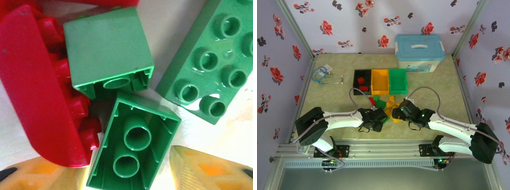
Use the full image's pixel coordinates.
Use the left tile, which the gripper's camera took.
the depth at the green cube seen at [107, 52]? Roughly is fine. Approximately 6 centimeters
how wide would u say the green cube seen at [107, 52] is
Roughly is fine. Approximately 3 centimeters
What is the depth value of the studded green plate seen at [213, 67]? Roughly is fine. Approximately 7 centimeters
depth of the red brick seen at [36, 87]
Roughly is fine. Approximately 6 centimeters
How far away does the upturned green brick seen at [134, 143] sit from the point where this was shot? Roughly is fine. Approximately 8 centimeters
